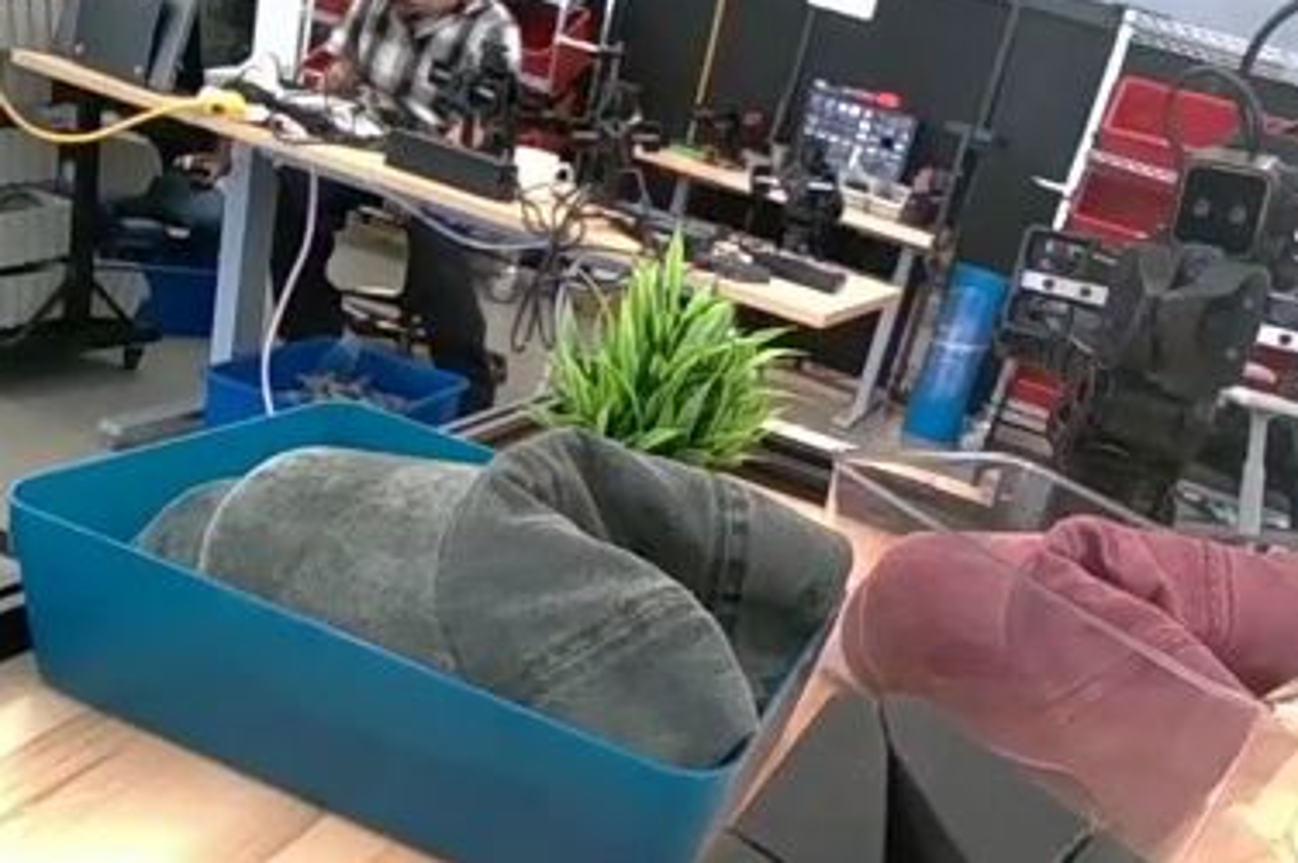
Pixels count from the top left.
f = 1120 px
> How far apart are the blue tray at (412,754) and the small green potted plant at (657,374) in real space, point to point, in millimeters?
about 217 mm
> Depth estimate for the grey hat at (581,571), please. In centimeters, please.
about 35.3 cm
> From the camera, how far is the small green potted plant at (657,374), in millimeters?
about 494 mm
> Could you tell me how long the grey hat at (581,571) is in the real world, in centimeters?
about 19.7 cm
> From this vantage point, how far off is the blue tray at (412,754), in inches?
about 13.4 in
